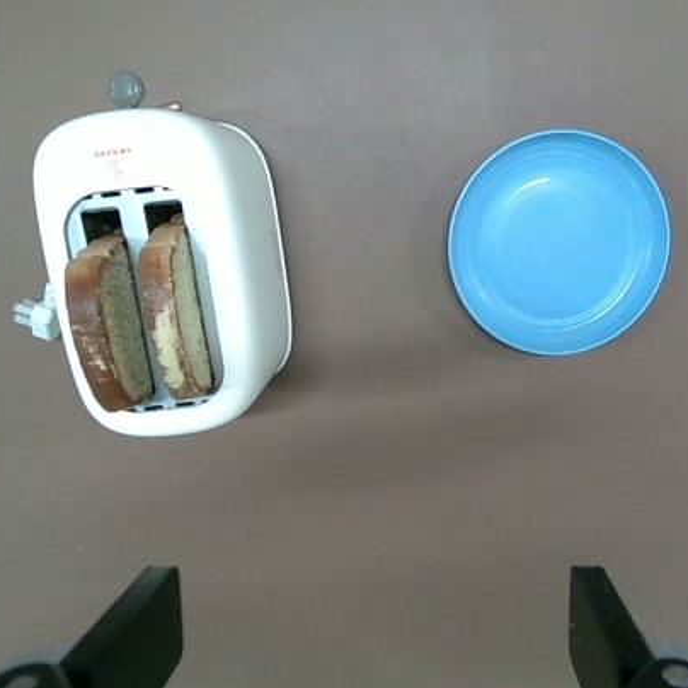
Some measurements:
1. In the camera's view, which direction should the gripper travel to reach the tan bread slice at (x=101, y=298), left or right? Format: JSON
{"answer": "left"}
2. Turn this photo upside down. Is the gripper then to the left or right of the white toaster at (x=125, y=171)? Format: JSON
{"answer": "left"}
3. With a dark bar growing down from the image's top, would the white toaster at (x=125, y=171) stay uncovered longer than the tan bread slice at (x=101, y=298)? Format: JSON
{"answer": "no"}
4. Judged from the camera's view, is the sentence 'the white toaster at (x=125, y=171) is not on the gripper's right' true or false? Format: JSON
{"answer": "true"}
